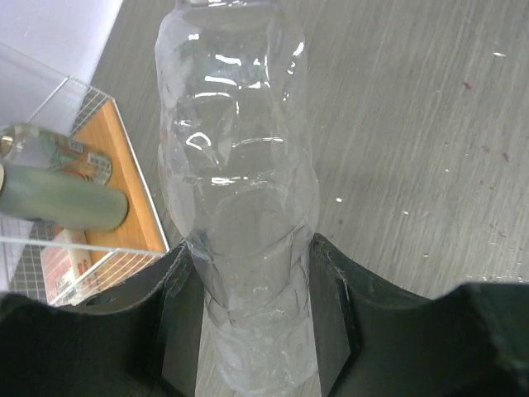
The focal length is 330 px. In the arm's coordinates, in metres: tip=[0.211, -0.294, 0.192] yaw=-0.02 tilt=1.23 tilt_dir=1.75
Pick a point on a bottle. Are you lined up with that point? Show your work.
Bottle: at (34, 193)
Where the gripper would land if lowered vertically: (352, 269)
Error right in the picture ≈ -0.297 m
Error up in the picture ≈ 0.083 m
Picture right, in the arm's axes = (cos(yaw), sin(yaw)) = (cos(-0.02), sin(-0.02)) = (1.000, -0.020)
Picture up, in the arm's axes = (-sin(yaw), cos(yaw)) = (0.020, 1.000)
Move = error right * picture right + error up * picture up = -0.297 * (1.000, -0.020) + 0.083 * (0.020, 1.000) = (-0.295, 0.089) m
Goal = tip + move = (0.211, -0.294) + (-0.295, 0.089) = (-0.084, -0.205) m
Length of the move = sqrt((-0.295)^2 + 0.089^2) = 0.308 m
Lined up (within 0.02 m)? 0.308 >= 0.02, so no
